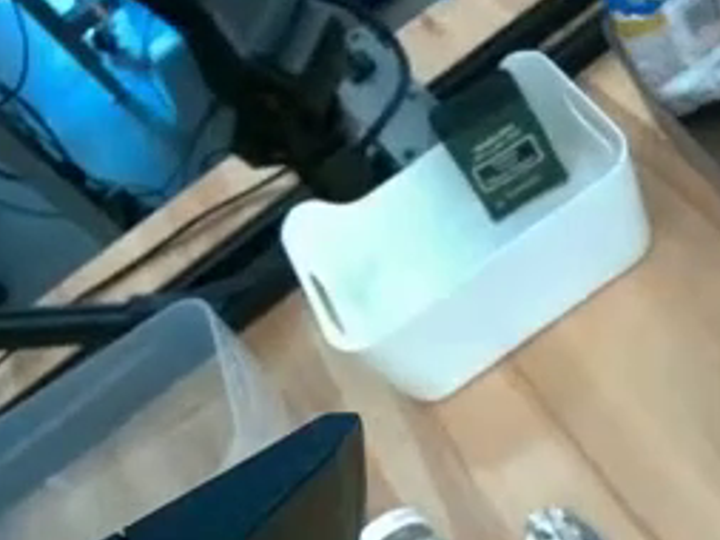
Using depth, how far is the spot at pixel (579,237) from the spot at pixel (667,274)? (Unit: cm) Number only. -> 6.0
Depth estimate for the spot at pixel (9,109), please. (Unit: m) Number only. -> 1.694
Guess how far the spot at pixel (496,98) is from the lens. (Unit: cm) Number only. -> 55.7
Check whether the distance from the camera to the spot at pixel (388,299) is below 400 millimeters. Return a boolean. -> False
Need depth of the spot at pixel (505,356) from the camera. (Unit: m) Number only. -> 0.546
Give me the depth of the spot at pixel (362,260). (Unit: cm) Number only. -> 63.1
